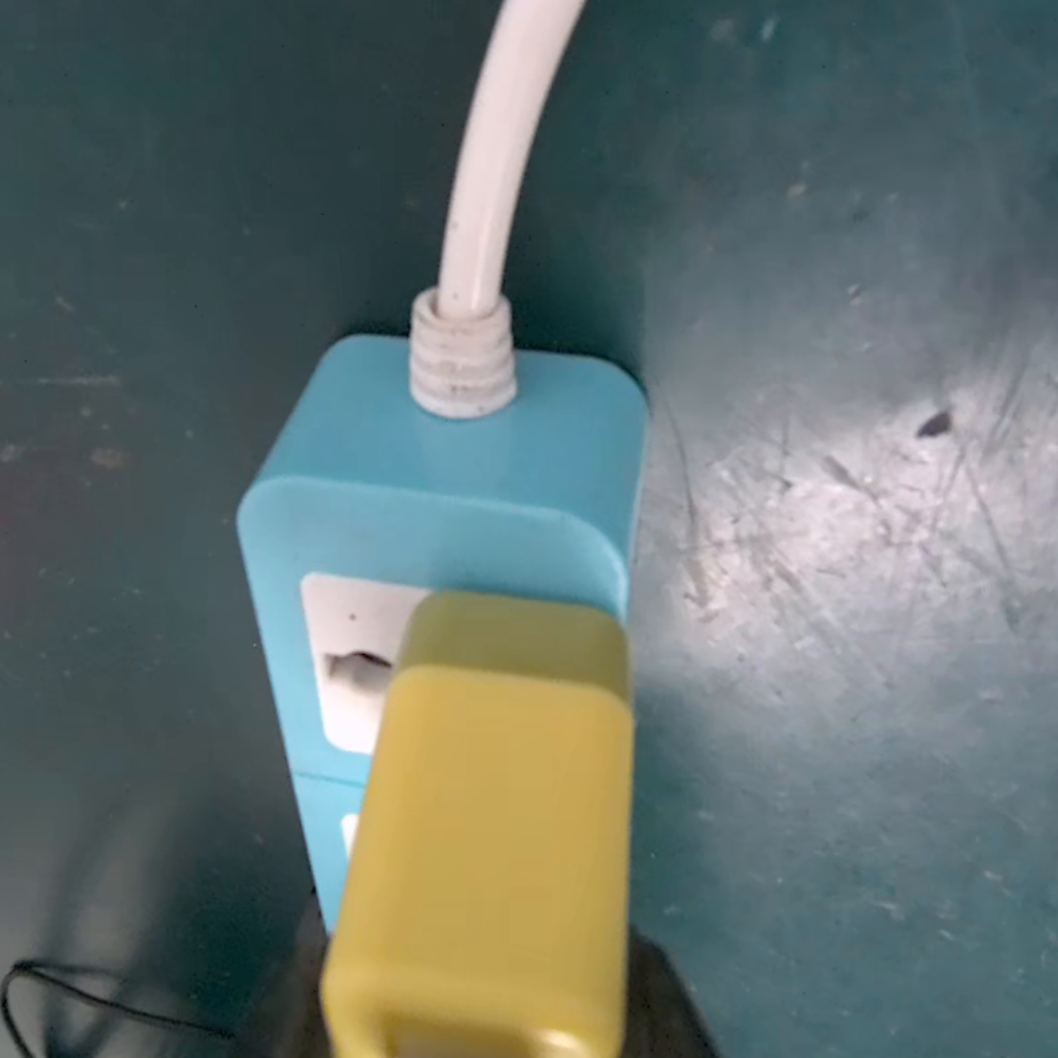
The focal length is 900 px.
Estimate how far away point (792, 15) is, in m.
0.096
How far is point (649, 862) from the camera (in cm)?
18.6
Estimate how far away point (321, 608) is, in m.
0.106
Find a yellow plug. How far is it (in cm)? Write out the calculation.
Location: (481, 936)
Edge pixels: (351, 860), (626, 921)
Apparent span = √((626 − 351)² + (921 − 860)²) = 282 px
Physical span ≈ 2.3 cm
Distance from the camera = focal length × physical span ÷ apparent span = 900 × 2.3 ÷ 282 = 7.3 cm
